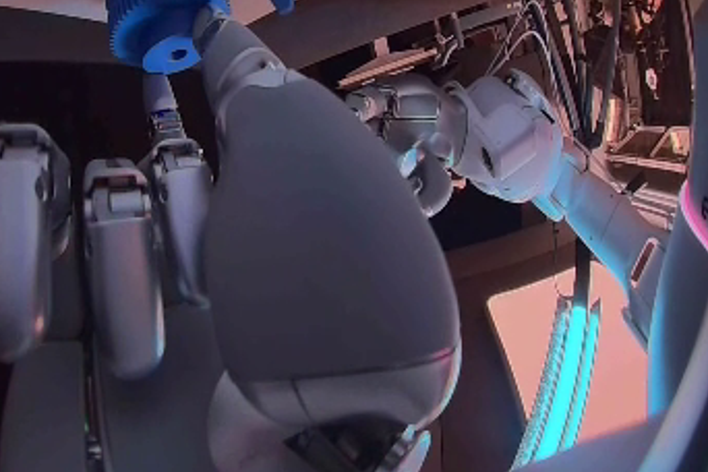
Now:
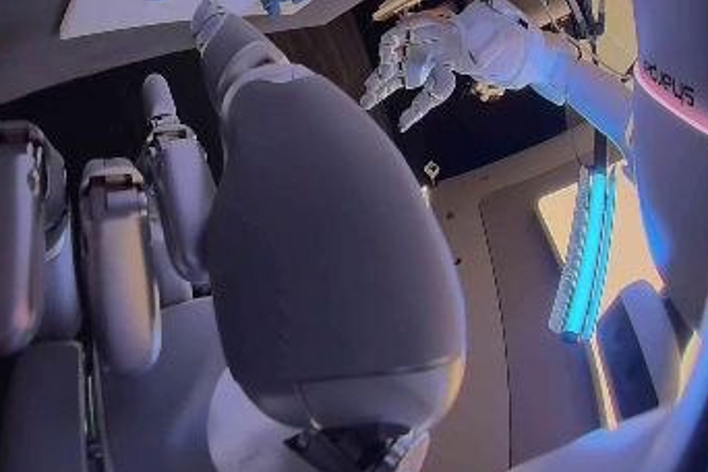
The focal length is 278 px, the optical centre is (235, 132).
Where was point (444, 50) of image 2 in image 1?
[440, 137]
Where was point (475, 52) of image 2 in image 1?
[493, 157]
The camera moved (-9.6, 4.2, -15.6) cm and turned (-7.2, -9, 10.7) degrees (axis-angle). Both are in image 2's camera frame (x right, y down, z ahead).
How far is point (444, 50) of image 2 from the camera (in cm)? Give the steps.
In image 1: (440, 137)
Lens distortion: too large to triangulate
Depth by eye ~ 31.2 cm
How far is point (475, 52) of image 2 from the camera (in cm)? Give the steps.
In image 1: (493, 157)
Lens distortion: too large to triangulate
Depth by eye ~ 28.4 cm
